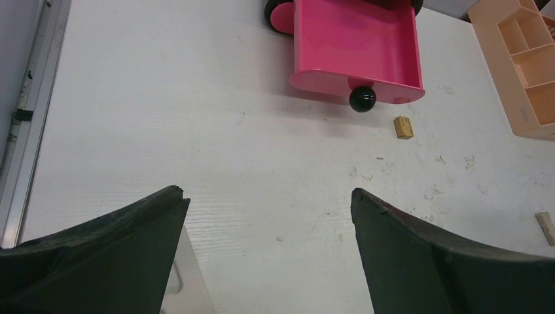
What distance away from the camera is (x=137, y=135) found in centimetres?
29.4

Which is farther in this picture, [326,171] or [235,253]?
[326,171]

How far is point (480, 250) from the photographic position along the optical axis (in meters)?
0.070

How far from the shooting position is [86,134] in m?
0.276

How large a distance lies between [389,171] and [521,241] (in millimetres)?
268

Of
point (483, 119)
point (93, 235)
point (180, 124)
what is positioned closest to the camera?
point (93, 235)

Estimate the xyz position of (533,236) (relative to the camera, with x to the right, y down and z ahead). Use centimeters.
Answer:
(43.1, 12.7, 46.9)

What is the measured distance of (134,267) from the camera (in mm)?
98

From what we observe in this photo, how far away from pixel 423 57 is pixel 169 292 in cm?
56.4

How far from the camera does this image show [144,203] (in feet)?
0.368

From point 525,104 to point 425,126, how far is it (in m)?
0.256

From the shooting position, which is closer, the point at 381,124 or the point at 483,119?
the point at 381,124

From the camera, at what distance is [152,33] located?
0.340 meters

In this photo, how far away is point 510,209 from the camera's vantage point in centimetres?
47.3

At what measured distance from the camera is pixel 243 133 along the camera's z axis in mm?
339

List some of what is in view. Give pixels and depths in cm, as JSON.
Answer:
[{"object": "small tan block", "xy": [403, 127], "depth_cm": 42.7}]

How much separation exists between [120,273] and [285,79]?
1.119 feet

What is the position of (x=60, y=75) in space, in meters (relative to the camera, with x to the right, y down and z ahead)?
(-0.220, -0.087, 0.286)
